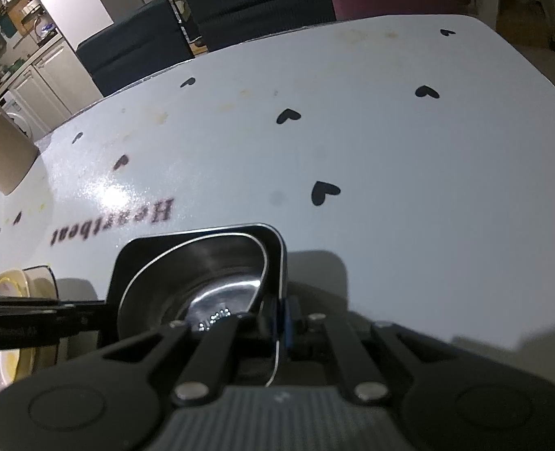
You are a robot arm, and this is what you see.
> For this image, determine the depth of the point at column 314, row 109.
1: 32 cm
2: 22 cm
1: 32 cm
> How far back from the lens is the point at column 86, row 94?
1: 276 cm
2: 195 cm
2: 195 cm
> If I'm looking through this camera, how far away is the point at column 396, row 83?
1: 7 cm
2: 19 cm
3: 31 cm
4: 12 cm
3: 31 cm
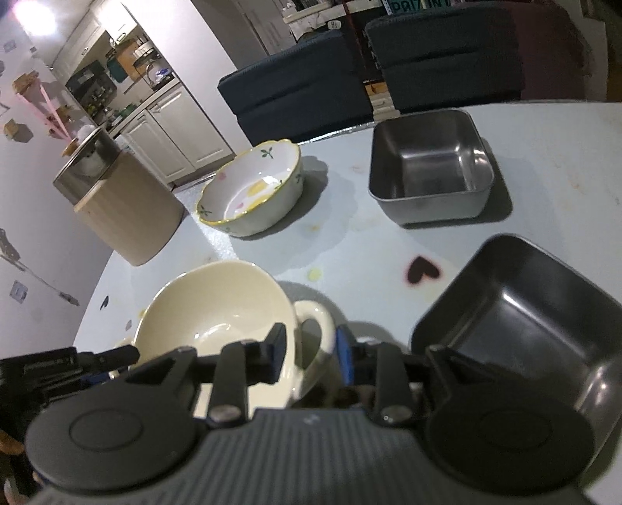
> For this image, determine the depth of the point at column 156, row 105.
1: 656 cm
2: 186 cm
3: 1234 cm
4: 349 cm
2: 186 cm
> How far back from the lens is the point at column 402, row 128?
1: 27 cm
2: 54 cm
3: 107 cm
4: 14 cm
1: 27 cm
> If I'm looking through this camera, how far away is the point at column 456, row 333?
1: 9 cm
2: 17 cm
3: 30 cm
2: 17 cm
